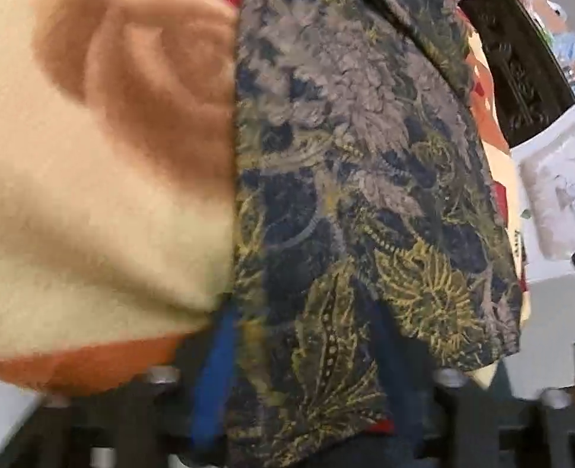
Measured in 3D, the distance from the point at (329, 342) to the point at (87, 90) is 12.0 centimetres.
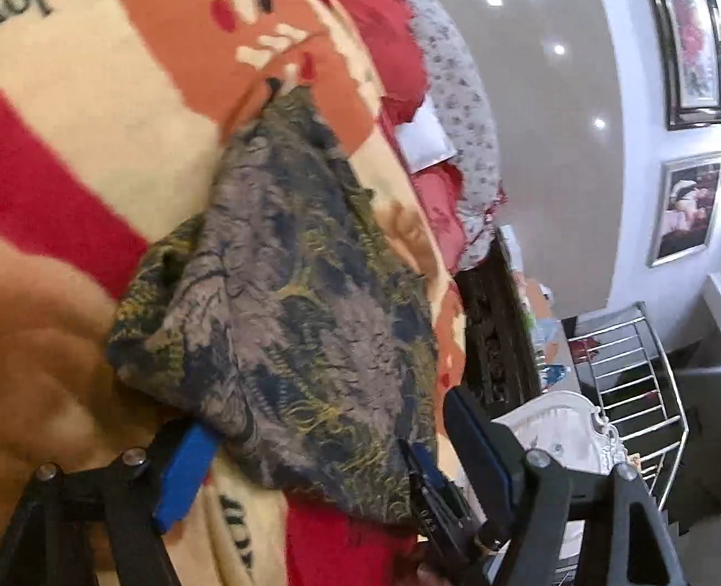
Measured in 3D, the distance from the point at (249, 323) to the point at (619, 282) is 256.7 centimetres.
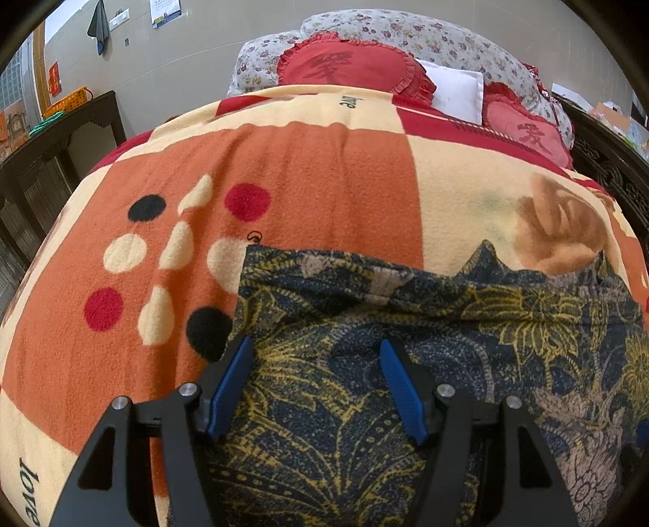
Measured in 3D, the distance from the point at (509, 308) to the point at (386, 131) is 16.3 centimetres.
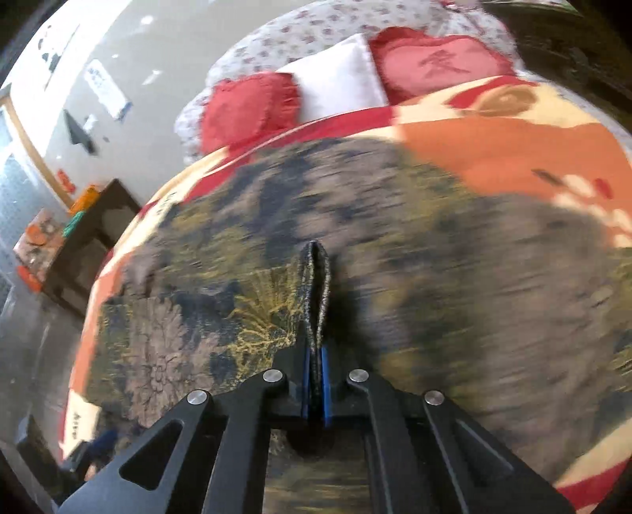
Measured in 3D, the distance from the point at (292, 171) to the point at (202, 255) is 9.7 centimetres.
